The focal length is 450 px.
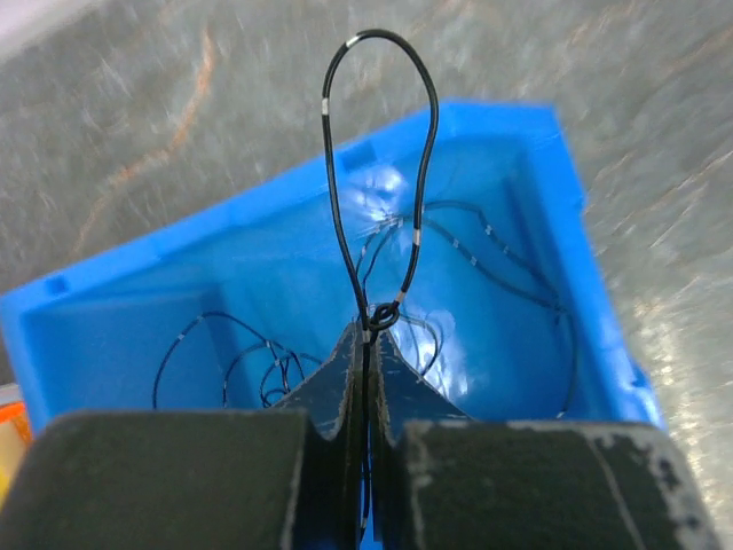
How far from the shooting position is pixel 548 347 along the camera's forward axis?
8.94 inches

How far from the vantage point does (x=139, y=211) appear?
302 mm

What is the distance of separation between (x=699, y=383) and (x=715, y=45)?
6.14 inches

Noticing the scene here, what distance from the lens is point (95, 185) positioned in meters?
0.312

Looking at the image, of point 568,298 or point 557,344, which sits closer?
point 568,298

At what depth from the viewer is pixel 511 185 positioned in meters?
0.219

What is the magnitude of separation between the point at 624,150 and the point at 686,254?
57mm

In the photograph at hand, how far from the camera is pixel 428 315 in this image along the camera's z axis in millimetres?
245

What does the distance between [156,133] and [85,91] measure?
69mm

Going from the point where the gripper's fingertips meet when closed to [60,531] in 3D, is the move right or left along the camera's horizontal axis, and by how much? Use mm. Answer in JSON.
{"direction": "left", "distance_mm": 19}

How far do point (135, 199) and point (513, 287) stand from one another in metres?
0.250

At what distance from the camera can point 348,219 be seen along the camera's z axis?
21.2 centimetres

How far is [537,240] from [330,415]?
163mm

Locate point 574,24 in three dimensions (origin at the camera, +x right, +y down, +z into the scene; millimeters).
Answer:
(98, -123, 218)

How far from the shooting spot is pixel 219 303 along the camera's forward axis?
0.280 meters

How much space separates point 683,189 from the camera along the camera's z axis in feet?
0.685

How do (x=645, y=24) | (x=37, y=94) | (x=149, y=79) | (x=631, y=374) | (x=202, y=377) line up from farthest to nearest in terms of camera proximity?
(x=37, y=94) → (x=149, y=79) → (x=202, y=377) → (x=645, y=24) → (x=631, y=374)

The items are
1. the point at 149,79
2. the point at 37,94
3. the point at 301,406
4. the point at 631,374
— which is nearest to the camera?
the point at 301,406

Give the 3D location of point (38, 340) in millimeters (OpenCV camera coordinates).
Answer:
(-142, 27, 188)

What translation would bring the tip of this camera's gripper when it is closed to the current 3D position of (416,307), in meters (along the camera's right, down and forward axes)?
(0.026, -0.002, 0.097)

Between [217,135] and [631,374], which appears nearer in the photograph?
[631,374]

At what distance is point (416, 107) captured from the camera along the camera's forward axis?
0.243 m

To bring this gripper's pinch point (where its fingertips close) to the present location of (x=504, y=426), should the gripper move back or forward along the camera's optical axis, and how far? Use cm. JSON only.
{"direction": "back", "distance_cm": 11.5}

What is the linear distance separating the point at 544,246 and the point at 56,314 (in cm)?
21.8

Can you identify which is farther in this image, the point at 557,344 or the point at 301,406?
the point at 557,344

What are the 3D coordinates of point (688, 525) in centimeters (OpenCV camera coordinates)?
(2.2, 1.7, 3.1)

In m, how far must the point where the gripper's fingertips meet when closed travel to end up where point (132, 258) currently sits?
0.093
